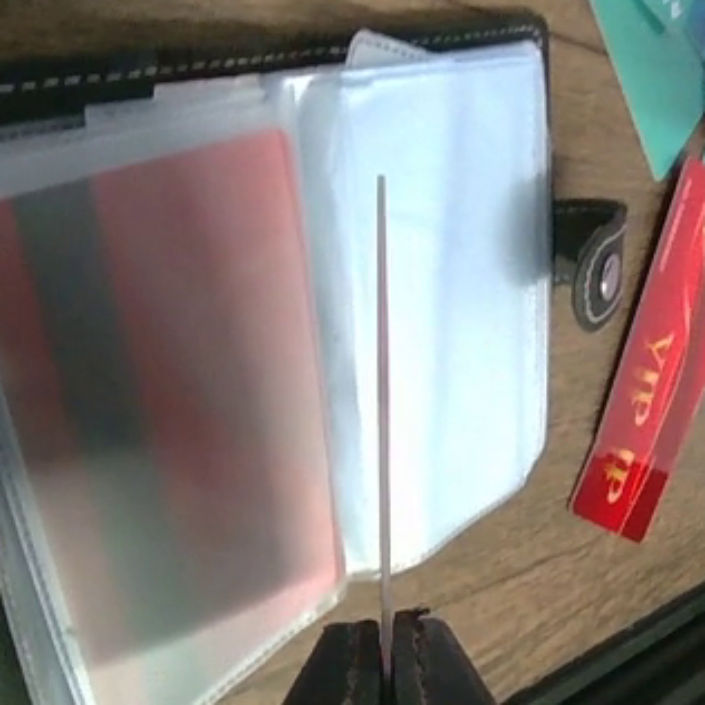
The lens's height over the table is 0.12 m.
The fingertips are 0.07 m off the table.
